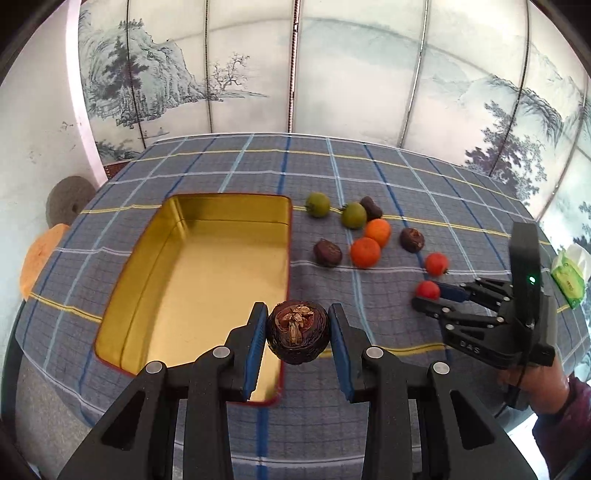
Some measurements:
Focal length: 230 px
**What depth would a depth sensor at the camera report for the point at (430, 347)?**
0.202 meters

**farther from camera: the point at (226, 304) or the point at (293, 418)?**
The point at (226, 304)

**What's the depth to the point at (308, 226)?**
0.296 meters

